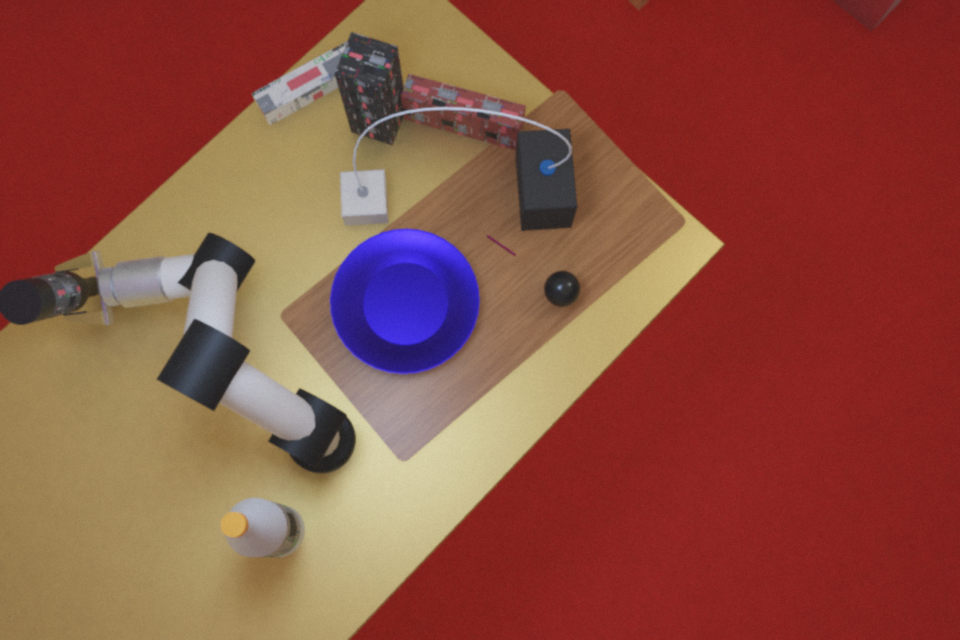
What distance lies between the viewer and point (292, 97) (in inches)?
64.30

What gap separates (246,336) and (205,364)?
15.91 inches

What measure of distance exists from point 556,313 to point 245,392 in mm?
542

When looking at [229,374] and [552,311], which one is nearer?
[229,374]

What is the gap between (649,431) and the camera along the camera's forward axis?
2282 mm

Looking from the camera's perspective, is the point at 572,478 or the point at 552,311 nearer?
the point at 552,311

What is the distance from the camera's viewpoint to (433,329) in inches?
62.35

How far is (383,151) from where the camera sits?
1.66 meters

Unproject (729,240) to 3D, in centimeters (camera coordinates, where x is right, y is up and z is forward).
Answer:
(58.3, 18.6, 238.5)

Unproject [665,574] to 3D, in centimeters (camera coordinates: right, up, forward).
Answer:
(40.2, -55.2, 221.2)

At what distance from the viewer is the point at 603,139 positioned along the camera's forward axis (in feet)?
5.45

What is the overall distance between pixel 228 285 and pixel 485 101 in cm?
50.0

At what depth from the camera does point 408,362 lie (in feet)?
5.11

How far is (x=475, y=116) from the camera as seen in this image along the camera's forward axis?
1576 mm

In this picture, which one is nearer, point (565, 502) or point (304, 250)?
point (304, 250)

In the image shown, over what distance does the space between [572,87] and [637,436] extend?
85.5 cm

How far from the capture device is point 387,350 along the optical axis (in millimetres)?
1570
